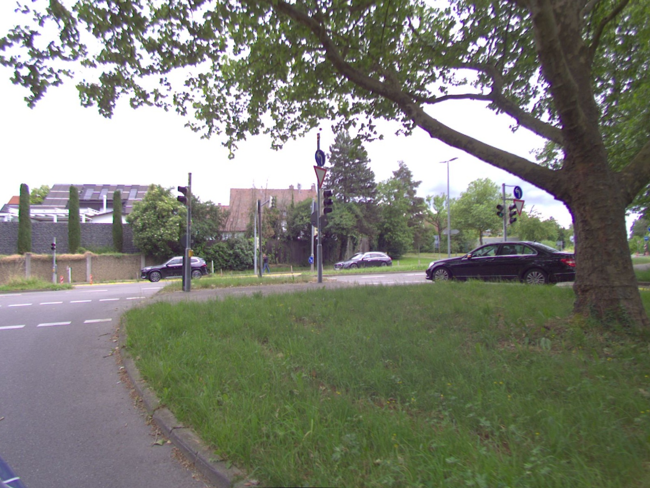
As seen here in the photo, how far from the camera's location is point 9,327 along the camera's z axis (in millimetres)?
7217

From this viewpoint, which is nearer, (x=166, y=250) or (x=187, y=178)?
(x=187, y=178)

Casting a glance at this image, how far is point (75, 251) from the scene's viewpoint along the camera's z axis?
32.5 metres

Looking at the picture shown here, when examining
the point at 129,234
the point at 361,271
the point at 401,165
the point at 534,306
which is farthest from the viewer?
the point at 401,165

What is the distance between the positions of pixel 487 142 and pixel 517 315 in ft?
8.83

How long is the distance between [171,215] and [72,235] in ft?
26.8

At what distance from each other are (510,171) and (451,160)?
88.7ft

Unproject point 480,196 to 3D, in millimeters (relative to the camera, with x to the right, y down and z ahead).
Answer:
(25585, -7654, 68846)

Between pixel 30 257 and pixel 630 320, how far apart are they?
3554 centimetres

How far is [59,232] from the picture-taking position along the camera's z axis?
1308 inches

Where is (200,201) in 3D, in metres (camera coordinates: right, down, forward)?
(-11.20, -3.75, 35.82)

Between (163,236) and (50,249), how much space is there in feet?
33.4

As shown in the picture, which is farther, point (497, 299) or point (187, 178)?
point (187, 178)

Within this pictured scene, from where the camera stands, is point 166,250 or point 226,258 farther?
point 226,258

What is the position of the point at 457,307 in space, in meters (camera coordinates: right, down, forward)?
(2.26, 1.06, 7.13)

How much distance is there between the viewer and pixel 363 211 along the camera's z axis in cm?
4339

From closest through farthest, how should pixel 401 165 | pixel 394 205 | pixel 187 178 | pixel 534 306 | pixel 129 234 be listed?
pixel 534 306
pixel 187 178
pixel 129 234
pixel 394 205
pixel 401 165

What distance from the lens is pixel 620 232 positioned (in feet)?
18.1

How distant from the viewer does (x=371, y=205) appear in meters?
45.3

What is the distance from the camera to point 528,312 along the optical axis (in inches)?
246

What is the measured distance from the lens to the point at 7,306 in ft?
32.2

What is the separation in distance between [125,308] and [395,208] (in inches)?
2031

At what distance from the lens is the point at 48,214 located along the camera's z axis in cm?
4561
